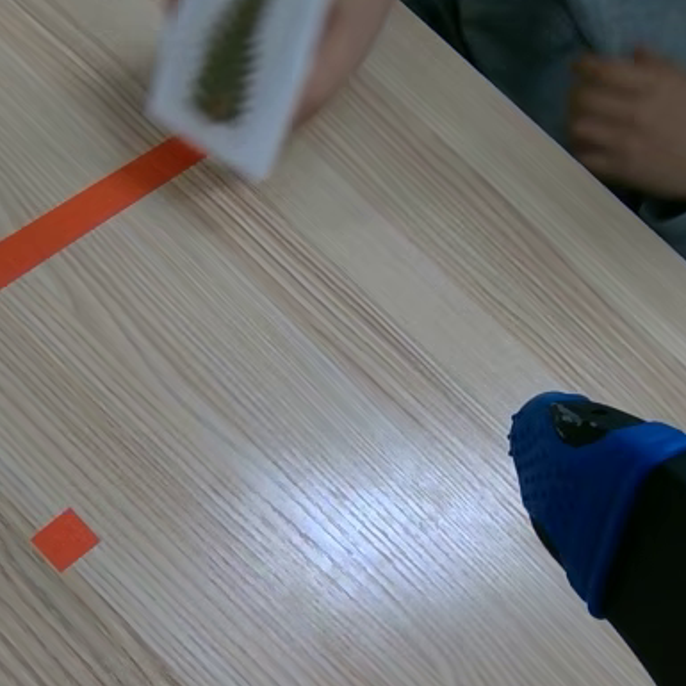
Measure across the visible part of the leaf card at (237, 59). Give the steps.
Real size ≈ 6.8 cm
Opposite edges: (160, 37), (302, 79)
Size in the image = sqrt((302 - 160)^2 + (79 - 37)^2) = 148 px
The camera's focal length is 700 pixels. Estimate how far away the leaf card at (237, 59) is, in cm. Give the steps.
Depth = focal length * real size / size in the image = 700 * 6.8 / 148 = 32.2 cm
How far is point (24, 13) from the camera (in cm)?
38.6
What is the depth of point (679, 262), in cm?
46.1
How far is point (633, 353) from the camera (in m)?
0.417
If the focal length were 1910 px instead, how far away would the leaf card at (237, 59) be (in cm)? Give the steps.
Depth = focal length * real size / size in the image = 1910 * 6.8 / 148 = 87.8 cm
